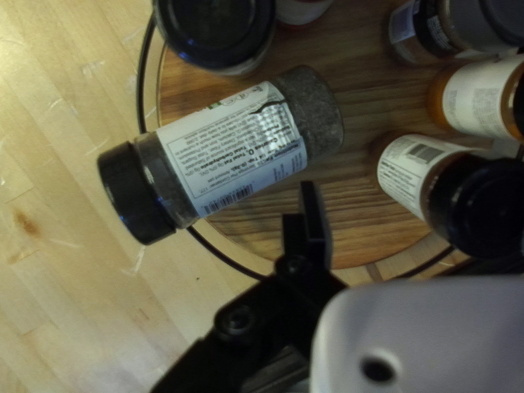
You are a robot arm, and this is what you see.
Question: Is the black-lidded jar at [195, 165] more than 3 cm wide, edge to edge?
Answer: Yes.

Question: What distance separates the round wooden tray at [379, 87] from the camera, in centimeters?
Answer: 24.9

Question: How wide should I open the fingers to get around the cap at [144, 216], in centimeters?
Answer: 1.9

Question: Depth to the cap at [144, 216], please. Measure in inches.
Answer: 7.3

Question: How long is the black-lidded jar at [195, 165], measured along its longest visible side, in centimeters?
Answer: 12.2

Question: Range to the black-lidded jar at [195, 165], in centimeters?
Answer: 18.6

